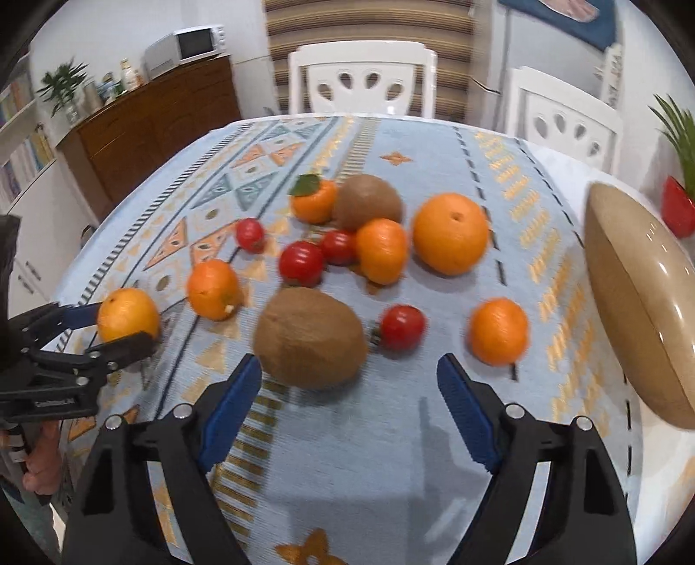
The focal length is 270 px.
the point at <526, 420> camera depth	6.2 centimetres
d(the point at <490, 137>, the kiwi at <311, 337>)	48.4 centimetres
est. distance the point at <259, 253> to the point at <329, 254>	7.0 centimetres
the point at <526, 420> ↔ the point at <210, 104> distance	182.4 centimetres
farther item, the point at <490, 137> vs the kiwi at <311, 337>	the point at <490, 137>
the point at <353, 205> camera distance	19.0 centimetres
